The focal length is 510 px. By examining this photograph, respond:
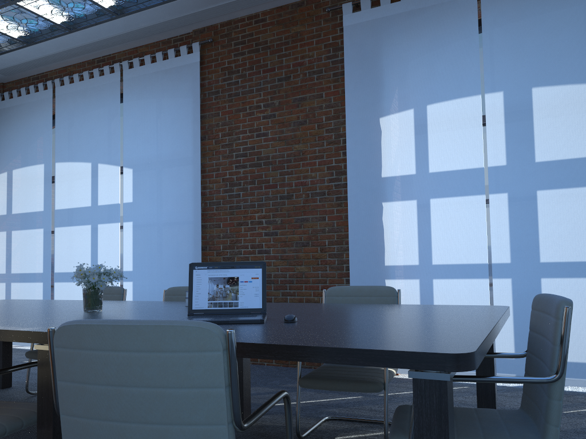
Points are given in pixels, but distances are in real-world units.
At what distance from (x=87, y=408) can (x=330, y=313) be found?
4.99 feet

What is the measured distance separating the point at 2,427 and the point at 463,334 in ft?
6.46

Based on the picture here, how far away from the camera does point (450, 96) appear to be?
4745 millimetres

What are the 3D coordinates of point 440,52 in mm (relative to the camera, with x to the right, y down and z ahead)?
(1401, -1777, 4803)

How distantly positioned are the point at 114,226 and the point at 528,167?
4.86 meters

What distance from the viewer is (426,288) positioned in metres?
4.76

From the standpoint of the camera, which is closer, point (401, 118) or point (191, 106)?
point (401, 118)

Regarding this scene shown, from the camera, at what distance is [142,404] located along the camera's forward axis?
132cm

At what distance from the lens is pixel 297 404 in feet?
10.1

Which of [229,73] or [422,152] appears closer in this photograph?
[422,152]

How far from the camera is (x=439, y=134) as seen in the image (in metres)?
4.77

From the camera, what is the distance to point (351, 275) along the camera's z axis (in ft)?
16.7

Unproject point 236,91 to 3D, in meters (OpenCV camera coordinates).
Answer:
(-0.65, -1.72, 5.89)

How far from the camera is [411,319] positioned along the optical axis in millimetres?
2310

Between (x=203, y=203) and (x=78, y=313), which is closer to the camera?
(x=78, y=313)

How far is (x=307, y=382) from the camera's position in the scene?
9.84 ft

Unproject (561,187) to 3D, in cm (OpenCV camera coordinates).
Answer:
(228, -45, 431)

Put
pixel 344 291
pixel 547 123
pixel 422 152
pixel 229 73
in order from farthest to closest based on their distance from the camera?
pixel 229 73, pixel 422 152, pixel 547 123, pixel 344 291

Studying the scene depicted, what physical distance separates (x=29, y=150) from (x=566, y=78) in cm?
683

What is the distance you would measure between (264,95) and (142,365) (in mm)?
4830

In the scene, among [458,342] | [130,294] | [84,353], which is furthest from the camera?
[130,294]

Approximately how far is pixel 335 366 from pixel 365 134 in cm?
263

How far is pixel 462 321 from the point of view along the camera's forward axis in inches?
85.6
